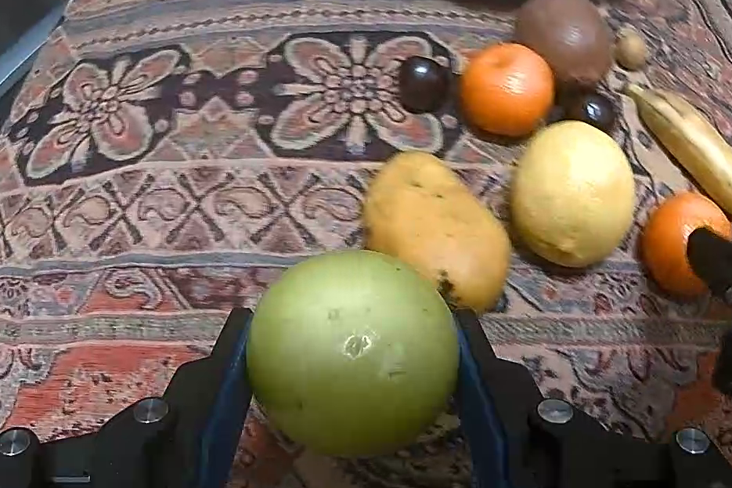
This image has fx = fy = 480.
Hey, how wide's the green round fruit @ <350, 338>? 4.4 centimeters
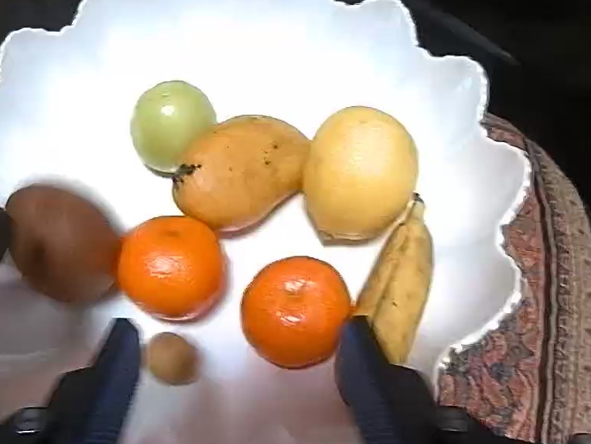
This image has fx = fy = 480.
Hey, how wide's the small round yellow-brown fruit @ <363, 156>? 5.3 centimeters
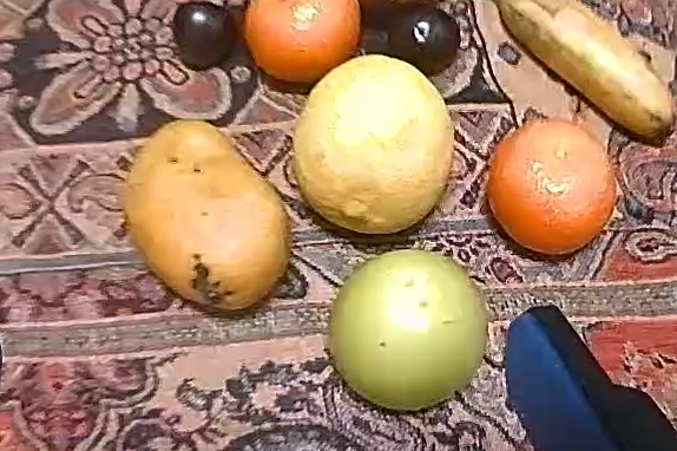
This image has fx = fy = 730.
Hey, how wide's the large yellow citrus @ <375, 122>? 5.1 centimeters
